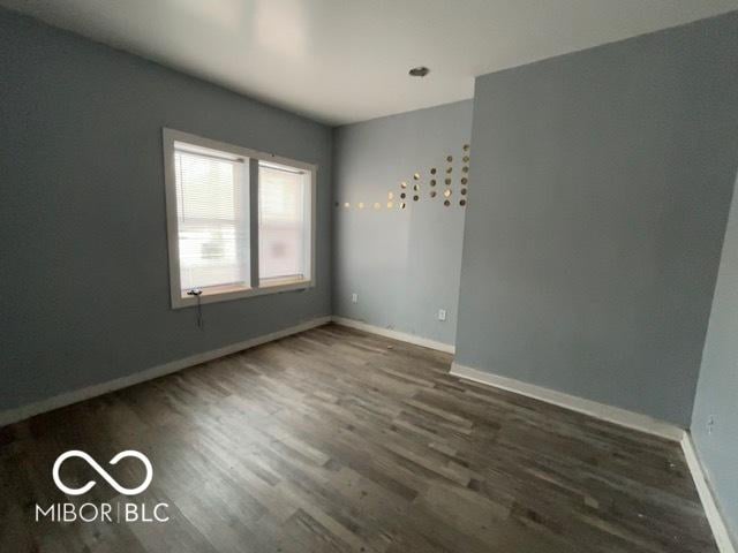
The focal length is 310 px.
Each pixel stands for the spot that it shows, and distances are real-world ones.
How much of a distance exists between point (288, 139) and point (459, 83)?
6.24 ft

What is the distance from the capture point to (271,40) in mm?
2131

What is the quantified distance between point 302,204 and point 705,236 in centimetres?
361

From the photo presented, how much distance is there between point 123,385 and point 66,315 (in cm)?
69

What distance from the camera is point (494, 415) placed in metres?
2.23

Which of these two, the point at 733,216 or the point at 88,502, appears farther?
the point at 733,216

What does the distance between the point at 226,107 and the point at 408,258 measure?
2.40 meters

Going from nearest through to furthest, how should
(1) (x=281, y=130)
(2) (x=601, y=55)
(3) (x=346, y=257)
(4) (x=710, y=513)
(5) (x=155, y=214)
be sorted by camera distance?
(4) (x=710, y=513), (2) (x=601, y=55), (5) (x=155, y=214), (1) (x=281, y=130), (3) (x=346, y=257)

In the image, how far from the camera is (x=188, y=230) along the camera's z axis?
9.26ft

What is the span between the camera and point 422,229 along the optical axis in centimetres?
345

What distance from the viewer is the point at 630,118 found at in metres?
2.01

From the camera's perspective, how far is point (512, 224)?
97.5 inches

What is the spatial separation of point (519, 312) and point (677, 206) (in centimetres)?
117

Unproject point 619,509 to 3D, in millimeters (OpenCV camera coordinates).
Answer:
(1221, 1137, 1487)

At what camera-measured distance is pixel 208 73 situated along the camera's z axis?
102 inches

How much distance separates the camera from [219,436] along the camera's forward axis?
1921 millimetres

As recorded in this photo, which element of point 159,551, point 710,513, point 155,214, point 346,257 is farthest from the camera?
point 346,257

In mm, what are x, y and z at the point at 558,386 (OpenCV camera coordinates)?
(1475, 856, 2375)

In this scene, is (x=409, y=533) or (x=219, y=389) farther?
(x=219, y=389)

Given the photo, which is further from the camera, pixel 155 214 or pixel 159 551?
pixel 155 214

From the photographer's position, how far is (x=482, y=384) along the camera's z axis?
2.69 m

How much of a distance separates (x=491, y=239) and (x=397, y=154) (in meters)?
1.62

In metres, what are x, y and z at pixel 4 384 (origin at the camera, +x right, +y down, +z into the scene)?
(-2.33, 0.69, 1.95)
